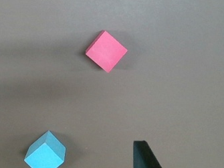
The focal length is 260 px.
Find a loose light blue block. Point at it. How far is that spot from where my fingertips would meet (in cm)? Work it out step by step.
Where the fingertips would meet: at (58, 145), depth ≈ 16.4 cm
Loose light blue block: at (45, 154), depth ≈ 53.6 cm
Forward = object depth - fingertip depth = 53.6 - 16.4 = 37.2 cm
Right of the fingertips ≈ -5.2 cm
Down from the fingertips ≈ 15.5 cm
Straight-line distance = √(forward² + right² + down²) = √(37.2² + (-5.2)² + 15.5²) = 40.6 cm
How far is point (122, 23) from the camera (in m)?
0.554
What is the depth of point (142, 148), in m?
0.135
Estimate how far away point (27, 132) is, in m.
0.589
